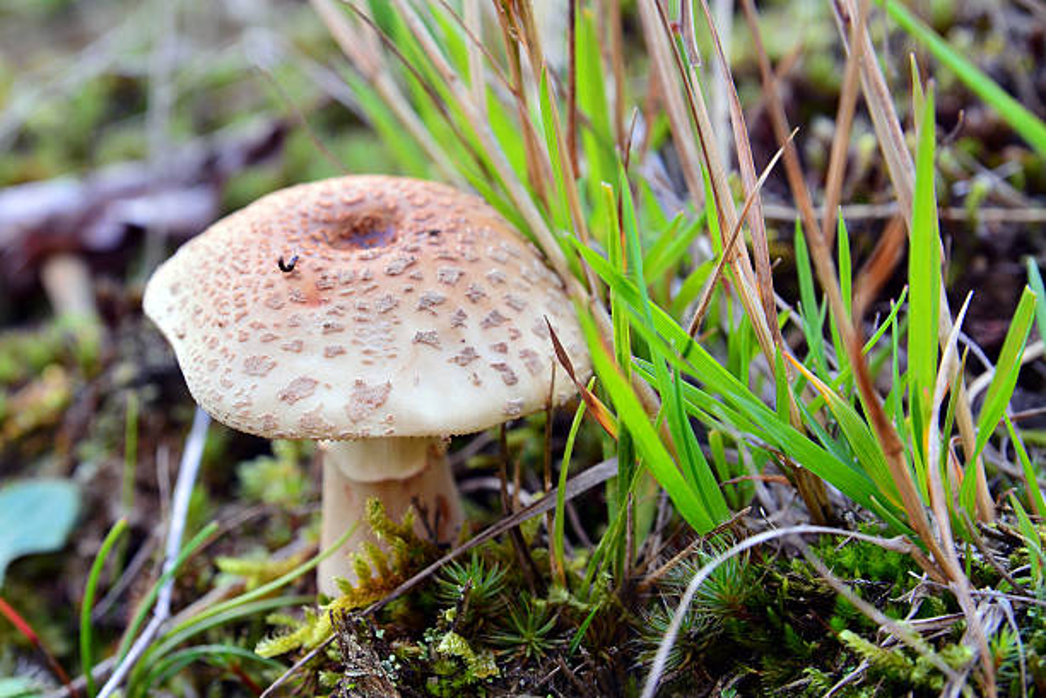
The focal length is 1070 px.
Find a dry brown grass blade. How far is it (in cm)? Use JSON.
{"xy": [730, 245], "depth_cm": 19.8}
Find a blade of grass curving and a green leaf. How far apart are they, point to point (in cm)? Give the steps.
Blade of grass curving: at (662, 372), depth: about 19.9 cm
Green leaf: at (925, 274), depth: about 18.5 cm
Difference in the image plane: about 4.7 cm
Depth difference = 19.9 - 18.5 = 1.4 cm
Distance = sqrt(difference in the image plane^2 + depth difference^2) = sqrt(4.7^2 + 1.4^2) = 4.9 cm
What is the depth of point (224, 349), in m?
0.22
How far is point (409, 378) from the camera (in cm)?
21.4
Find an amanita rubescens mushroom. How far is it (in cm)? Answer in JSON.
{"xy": [366, 334], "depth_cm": 22.0}
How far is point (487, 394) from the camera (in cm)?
21.6
